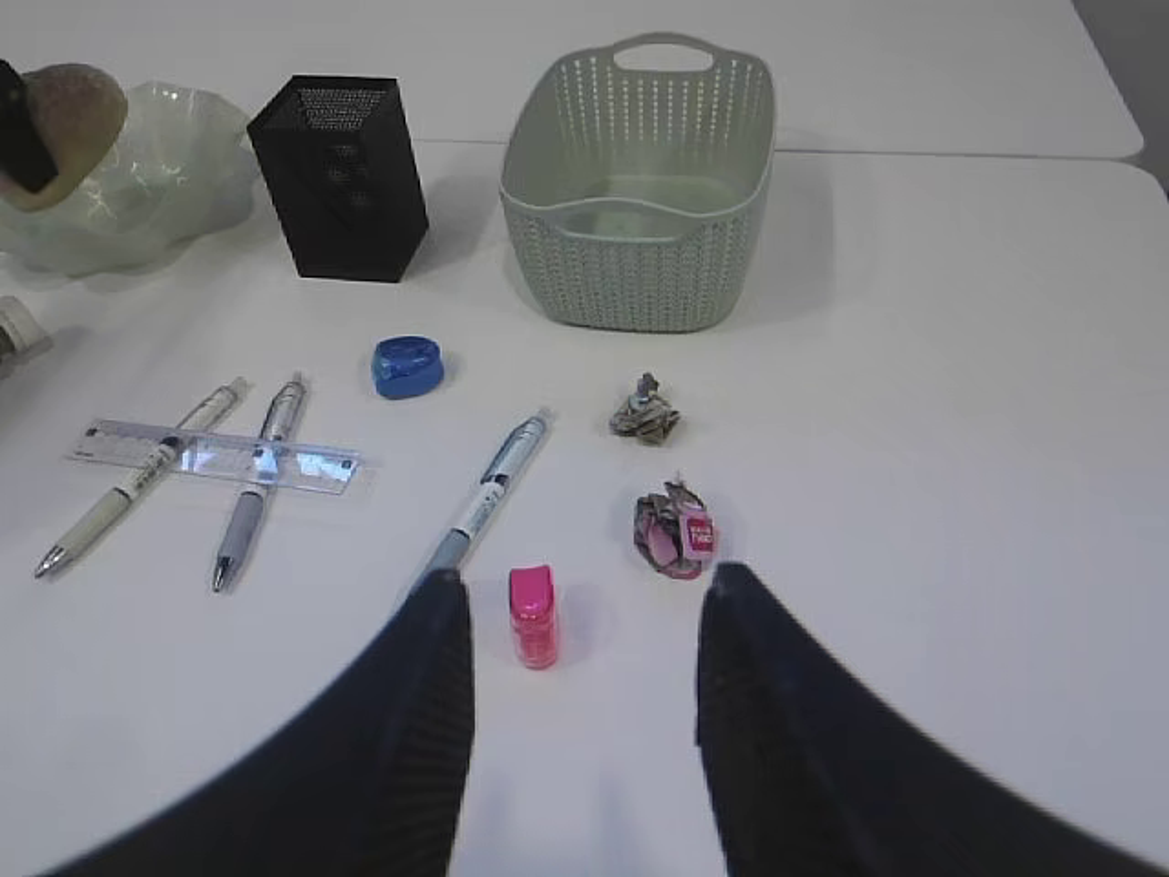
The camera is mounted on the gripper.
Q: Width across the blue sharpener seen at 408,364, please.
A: 3.9 cm
